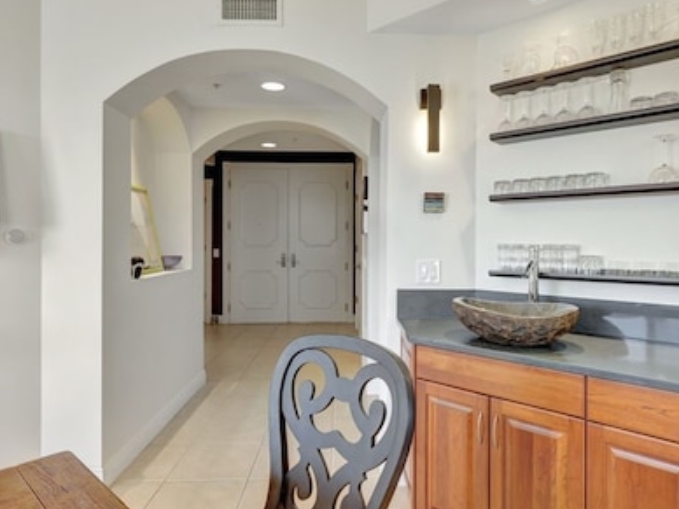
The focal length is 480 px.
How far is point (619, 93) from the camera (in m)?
2.051
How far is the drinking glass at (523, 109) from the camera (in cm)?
234.0
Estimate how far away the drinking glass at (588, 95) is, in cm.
214.5
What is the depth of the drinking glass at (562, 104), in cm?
222.9
